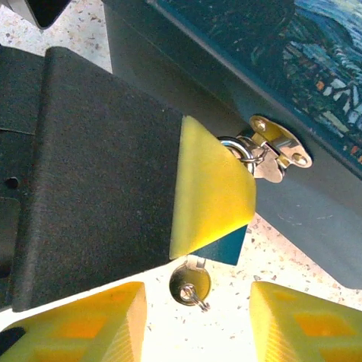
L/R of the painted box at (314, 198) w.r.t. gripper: right
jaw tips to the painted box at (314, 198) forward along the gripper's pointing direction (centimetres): 3.0
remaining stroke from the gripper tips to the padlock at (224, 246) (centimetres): 1.0
